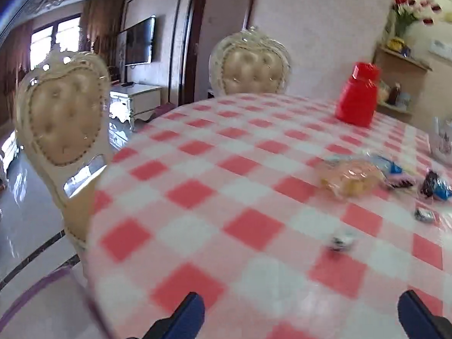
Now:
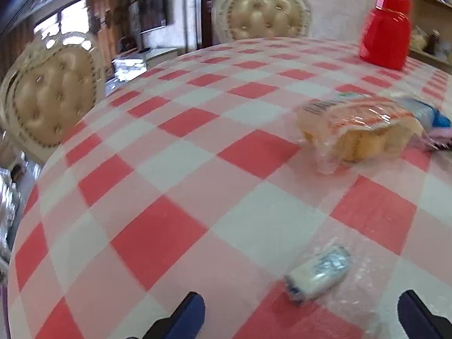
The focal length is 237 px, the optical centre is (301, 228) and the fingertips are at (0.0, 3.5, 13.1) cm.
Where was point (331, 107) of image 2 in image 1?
[337, 166]
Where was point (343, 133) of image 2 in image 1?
[345, 180]
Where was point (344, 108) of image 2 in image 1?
[344, 167]
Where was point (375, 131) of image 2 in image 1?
[360, 179]
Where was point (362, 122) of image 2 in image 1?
[354, 174]
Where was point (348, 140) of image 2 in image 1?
[347, 184]
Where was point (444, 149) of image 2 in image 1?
[397, 187]
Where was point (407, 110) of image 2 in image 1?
[375, 165]
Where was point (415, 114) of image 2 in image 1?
[379, 167]
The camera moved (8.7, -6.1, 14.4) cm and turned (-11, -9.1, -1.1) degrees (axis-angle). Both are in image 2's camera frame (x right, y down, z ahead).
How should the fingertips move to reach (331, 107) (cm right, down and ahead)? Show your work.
Match in image 1: (337, 166)
Lens distortion: noticeable, but triangulation still works here
Without the rotation = (337, 166) rotated by (11, 9.1, 1.1) degrees = (383, 112)
Parallax in x = 383 - 331 = 52 px
Pixels from centre = 383 - 301 = 82 px
Depth = (focal length × move right - pixels from centre × move ahead) / parallax = (237 × 8.7 - 82 × 14.4) / 52 = (2061.9 - 1180.8) / 52 = 881.1 / 52 = 16.9 cm
Right of the camera ≈ 2.4 cm
Down from the camera ≈ -9.5 cm
Offset = (right, down, depth) - fingertips = (2.4, -9.5, 16.9) - (0.0, 3.5, 13.1) = (2.4, -13.0, 3.8) cm
Between the fingers? no
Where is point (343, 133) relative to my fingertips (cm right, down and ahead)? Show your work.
Match in image 1: (345, 180)
Lens distortion: small
Without the rotation = (345, 180) rotated by (11, 9.1, 1.1) degrees = (391, 128)
Parallax in x = 391 - 343 = 48 px
Pixels from centre = 391 - 301 = 90 px
Depth = (focal length × move right - pixels from centre × move ahead) / parallax = (237 × 8.7 - 90 × 14.4) / 48 = (2061.9 - 1296) / 48 = 765.9 / 48 = 16.0 cm
Right of the camera ≈ 3.0 cm
Down from the camera ≈ -6.9 cm
Offset = (right, down, depth) - fingertips = (3.0, -6.9, 16.0) - (0.0, 3.5, 13.1) = (3.0, -10.4, 2.9) cm
Between the fingers? no
